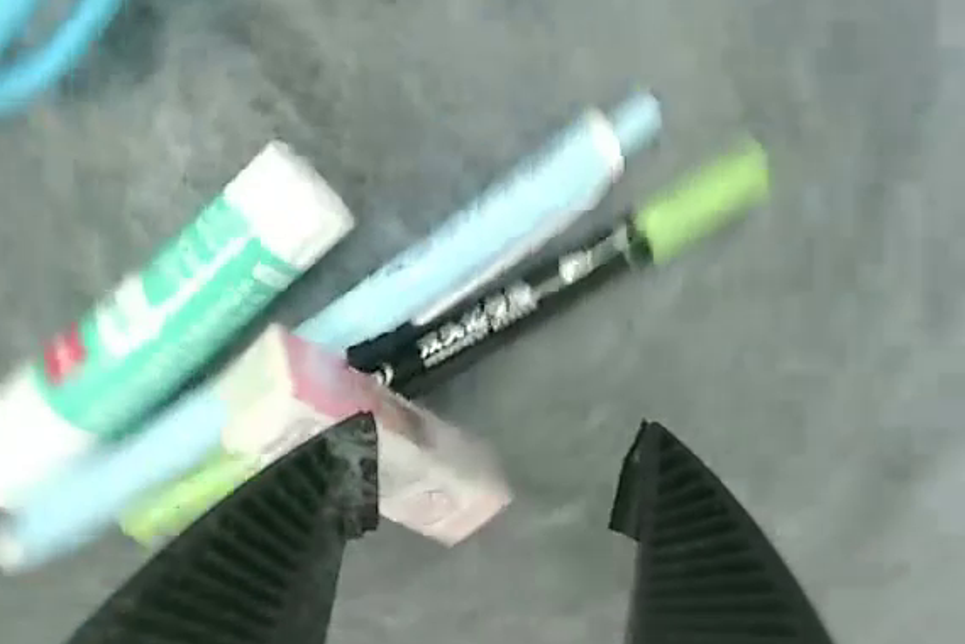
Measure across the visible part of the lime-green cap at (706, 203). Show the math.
Physical size ≈ 1.1 cm
Endpoints: (689, 175), (720, 224)
Apparent size = √((720 - 689)² + (224 - 175)²) = 58 px
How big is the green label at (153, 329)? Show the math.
Physical size ≈ 4.6 cm
Endpoints: (57, 412), (259, 239)
Apparent size = √((259 - 57)² + (412 - 239)²) = 266 px
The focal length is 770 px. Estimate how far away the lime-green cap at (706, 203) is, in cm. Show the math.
Distance from the camera = focal length · physical size / apparent size = 770 · 1.1 / 58 = 14.6 cm
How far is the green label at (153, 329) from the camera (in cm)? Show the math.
Distance from the camera = focal length · physical size / apparent size = 770 · 4.6 / 266 = 13.3 cm
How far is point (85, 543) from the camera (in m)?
0.157
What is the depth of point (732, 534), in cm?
10.0
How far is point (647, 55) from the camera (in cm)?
14.4
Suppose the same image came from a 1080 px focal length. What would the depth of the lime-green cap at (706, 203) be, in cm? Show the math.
Distance from the camera = focal length · physical size / apparent size = 1080 · 1.1 / 58 = 20.5 cm
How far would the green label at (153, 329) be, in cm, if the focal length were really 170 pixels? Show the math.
Distance from the camera = focal length · physical size / apparent size = 170 · 4.6 / 266 = 2.9 cm
